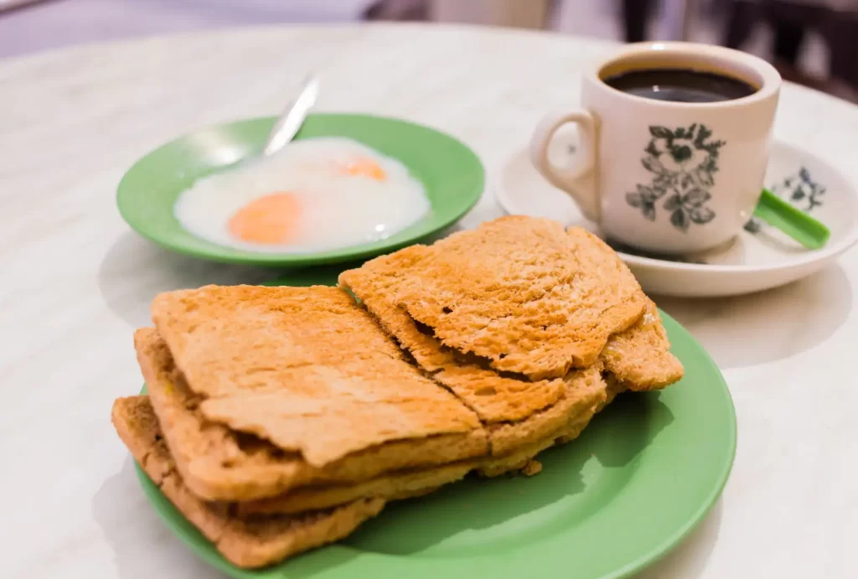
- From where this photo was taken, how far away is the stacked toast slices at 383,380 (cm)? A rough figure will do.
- The stacked toast slices at 383,380 lies at roughly 36 centimetres from the camera.
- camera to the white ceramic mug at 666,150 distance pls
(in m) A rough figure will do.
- The camera is separated from the white ceramic mug at 666,150 by 0.44 metres.
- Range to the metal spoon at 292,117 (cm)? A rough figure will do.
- The estimated depth of the metal spoon at 292,117 from the camera is 56 centimetres.
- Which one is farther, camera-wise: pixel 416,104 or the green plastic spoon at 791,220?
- Between pixel 416,104 and the green plastic spoon at 791,220, the more distant from the lens is pixel 416,104.
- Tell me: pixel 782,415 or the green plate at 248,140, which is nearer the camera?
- Of pixel 782,415 and the green plate at 248,140, the camera is closer to pixel 782,415.
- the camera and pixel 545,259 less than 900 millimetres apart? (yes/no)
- Yes.
